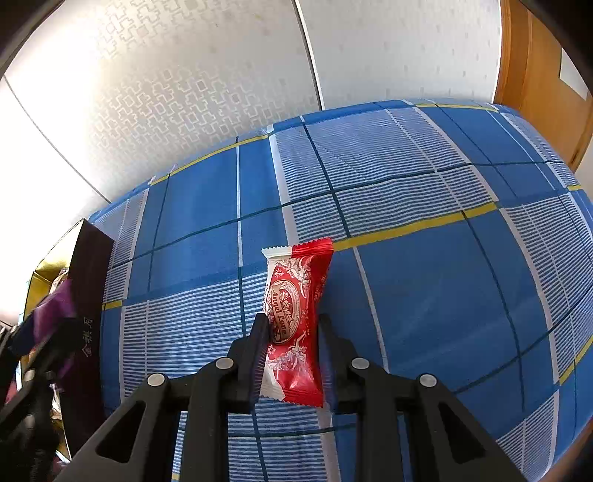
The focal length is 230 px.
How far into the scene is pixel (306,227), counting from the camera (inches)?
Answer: 6.3in.
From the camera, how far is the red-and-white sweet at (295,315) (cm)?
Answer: 11.4cm.
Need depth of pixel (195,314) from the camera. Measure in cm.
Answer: 15.1cm.
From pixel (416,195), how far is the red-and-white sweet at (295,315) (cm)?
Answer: 12.5cm.
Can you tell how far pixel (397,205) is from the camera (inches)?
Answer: 5.9in.
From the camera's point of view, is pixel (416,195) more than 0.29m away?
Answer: No.
